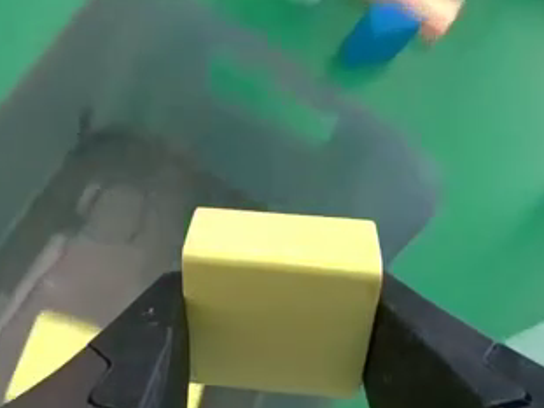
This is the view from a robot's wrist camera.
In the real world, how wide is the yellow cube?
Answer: about 3.0 centimeters
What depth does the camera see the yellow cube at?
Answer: about 9.1 centimeters
